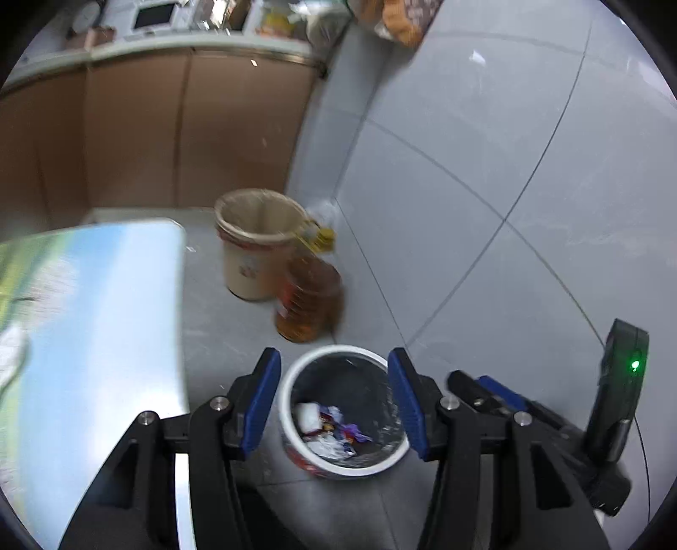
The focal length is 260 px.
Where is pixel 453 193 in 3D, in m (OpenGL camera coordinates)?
(0.194, 0.150, -0.376)

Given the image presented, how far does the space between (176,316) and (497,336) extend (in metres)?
0.38

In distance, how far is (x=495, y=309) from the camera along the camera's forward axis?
30.2 cm

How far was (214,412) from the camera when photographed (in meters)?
0.07

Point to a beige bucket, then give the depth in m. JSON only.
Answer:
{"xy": [250, 250], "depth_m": 0.651}

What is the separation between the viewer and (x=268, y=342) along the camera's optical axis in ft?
2.42

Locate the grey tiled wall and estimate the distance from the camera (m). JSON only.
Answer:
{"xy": [487, 148], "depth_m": 0.301}

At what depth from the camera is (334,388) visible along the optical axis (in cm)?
53.3

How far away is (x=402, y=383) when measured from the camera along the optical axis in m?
0.09

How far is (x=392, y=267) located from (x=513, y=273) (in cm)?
28.7

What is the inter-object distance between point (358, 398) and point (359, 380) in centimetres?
4.8

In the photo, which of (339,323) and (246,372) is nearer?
(246,372)

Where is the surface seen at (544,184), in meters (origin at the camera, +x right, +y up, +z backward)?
(0.256, 0.124, -0.223)

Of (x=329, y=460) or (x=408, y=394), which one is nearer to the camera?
(x=408, y=394)

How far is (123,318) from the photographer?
18.4 centimetres

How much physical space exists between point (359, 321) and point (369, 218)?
0.866ft

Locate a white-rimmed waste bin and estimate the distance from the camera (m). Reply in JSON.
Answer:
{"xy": [292, 383], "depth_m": 0.404}

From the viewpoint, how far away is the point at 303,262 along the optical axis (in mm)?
680

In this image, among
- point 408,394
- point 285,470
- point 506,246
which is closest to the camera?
point 408,394

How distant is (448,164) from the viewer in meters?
0.38
